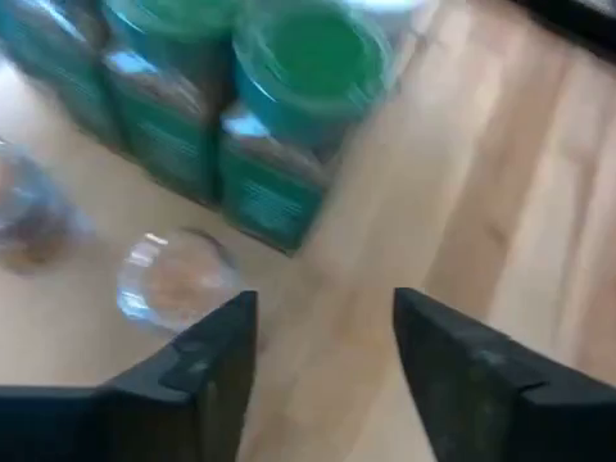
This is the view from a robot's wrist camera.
<question>Can you tell me which is farther away, the spot at pixel (494, 223) or the spot at pixel (226, 148)?
A) the spot at pixel (226, 148) B) the spot at pixel (494, 223)</question>
<answer>B) the spot at pixel (494, 223)</answer>
<question>Can you tell me which is farther away, the spot at pixel (530, 425) or the spot at pixel (474, 58)?
A) the spot at pixel (530, 425) B) the spot at pixel (474, 58)</question>
<answer>B) the spot at pixel (474, 58)</answer>
<question>Can you tell me which is farther away, the spot at pixel (407, 199) or the spot at pixel (40, 307)?
A) the spot at pixel (40, 307) B) the spot at pixel (407, 199)</question>
<answer>B) the spot at pixel (407, 199)</answer>
<question>From where this photo was taken, how far away is the spot at pixel (410, 270)?
A) 20 inches B) 10 inches C) 38 inches</question>
<answer>B) 10 inches</answer>
<question>Can you estimate how far the spot at pixel (40, 307) is from the spot at pixel (494, 223)?
A) 35 inches B) 11 inches C) 19 inches D) 63 inches</question>
<answer>B) 11 inches</answer>
